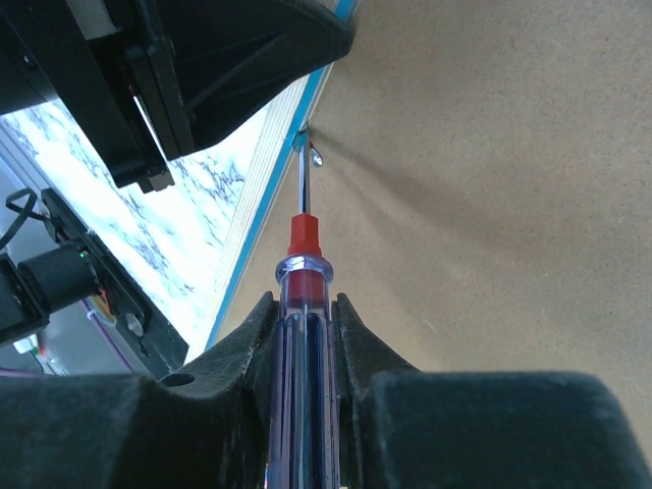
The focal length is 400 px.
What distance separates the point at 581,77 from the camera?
12.3cm

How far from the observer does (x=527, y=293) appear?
0.16m

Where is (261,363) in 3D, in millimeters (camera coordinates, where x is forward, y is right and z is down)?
(82, -14, 24)

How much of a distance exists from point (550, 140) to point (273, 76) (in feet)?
0.33

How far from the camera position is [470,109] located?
0.15 m

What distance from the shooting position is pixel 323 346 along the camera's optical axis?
10.6cm

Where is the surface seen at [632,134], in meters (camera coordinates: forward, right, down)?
(0.121, 0.093, -0.034)

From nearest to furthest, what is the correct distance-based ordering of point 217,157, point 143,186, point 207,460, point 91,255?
point 207,460, point 143,186, point 217,157, point 91,255

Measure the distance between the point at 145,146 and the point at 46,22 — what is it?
0.05 meters

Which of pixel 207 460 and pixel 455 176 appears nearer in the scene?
pixel 207 460

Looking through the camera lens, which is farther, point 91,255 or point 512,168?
point 91,255

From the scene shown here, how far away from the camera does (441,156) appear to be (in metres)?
0.16

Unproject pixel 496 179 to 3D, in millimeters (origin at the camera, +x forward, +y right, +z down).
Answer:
(150, 63, -26)

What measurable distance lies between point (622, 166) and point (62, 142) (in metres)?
0.45

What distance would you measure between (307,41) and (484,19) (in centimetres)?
6.1

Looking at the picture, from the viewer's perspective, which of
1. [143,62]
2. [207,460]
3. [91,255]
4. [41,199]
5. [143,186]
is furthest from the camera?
[41,199]

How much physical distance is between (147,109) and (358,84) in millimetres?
90

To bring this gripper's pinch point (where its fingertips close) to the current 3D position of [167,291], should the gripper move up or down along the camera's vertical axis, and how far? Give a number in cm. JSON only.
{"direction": "down", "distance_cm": 2.3}

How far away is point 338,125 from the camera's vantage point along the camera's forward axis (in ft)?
0.60

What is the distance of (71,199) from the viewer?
0.43 metres

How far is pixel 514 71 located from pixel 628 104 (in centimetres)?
3.5

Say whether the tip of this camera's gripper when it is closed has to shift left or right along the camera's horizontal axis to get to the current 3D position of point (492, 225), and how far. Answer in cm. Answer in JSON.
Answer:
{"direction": "right", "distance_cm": 7.1}

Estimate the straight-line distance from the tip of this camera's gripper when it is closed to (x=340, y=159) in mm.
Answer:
74

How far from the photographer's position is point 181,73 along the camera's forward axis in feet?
0.40

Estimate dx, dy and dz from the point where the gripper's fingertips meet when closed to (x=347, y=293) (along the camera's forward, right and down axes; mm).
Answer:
(72, 16, 6)

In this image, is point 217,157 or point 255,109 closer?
point 255,109

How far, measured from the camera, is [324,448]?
0.09 m
